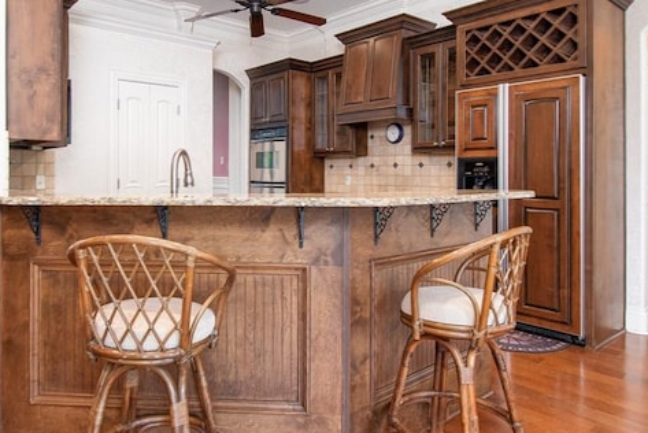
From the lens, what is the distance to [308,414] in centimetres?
204

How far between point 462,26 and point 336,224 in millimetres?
2904

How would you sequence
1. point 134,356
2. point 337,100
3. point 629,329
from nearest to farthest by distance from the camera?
1. point 134,356
2. point 629,329
3. point 337,100

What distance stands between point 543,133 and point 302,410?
275 cm

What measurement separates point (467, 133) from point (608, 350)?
1.83 meters

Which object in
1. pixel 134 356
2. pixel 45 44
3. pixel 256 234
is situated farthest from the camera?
pixel 45 44

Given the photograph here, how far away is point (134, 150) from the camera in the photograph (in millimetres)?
5182

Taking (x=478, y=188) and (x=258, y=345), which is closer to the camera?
(x=258, y=345)

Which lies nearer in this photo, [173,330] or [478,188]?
[173,330]

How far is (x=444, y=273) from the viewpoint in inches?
101

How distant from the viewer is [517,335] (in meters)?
3.92

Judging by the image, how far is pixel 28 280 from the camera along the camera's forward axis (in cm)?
202

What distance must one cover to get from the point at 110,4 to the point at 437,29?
3508 millimetres

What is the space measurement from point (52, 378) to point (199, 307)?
804mm

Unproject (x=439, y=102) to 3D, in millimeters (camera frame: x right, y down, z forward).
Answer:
(1058, -1061, 4800)

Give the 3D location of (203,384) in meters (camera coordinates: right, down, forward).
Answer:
(-0.43, 0.59, 1.82)

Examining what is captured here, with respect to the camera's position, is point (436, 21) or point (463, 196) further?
point (436, 21)

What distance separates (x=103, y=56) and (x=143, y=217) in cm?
361

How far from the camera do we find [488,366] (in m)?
2.86

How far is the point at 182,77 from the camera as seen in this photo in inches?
219

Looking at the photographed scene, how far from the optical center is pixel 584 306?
3.66 metres

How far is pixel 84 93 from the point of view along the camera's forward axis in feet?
15.9

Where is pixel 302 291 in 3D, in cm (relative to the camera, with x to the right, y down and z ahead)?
(-9, 29, 203)
